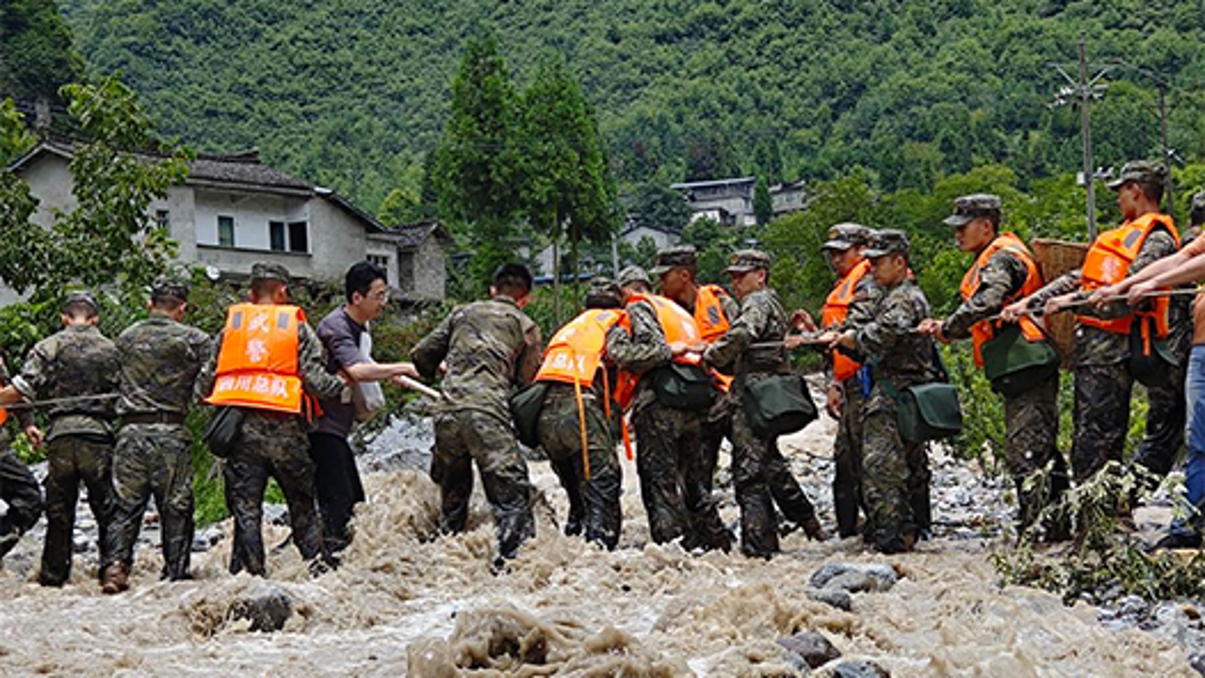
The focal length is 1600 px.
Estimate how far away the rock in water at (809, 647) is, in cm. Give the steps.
Edge pixels: (777, 642), (840, 655)
True span: about 25.1 cm
Span in pixels = sqrt((840 - 777)^2 + (655 - 642)^2) = 64 px
Distance from the camera = focal length * true span / span in pixels = 1600 * 25.1 / 64 = 627.5 cm
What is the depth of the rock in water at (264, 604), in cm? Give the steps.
Edge pixels: (229, 607), (293, 607)
True span: about 29.6 cm
Span in pixels = 293 - 229 = 64 px
Distance from the camera = focal length * true span / span in pixels = 1600 * 29.6 / 64 = 740.0 cm
